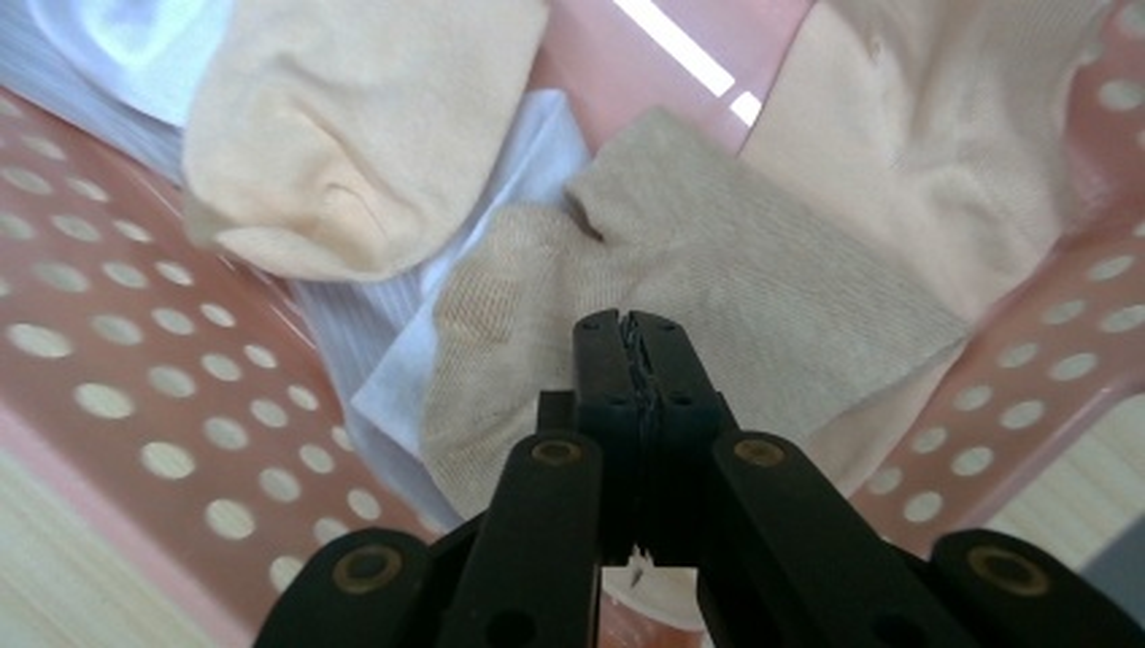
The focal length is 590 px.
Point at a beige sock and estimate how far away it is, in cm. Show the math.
Location: (355, 101)
Endpoints: (187, 140), (500, 140)
Apparent span = 500 - 187 = 313 px
Real span ≈ 7.9 cm
Depth = focal length * real span / apparent span = 590 * 7.9 / 313 = 14.9 cm
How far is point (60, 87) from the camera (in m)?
0.15
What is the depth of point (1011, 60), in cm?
13.7
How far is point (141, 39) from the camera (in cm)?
15.3
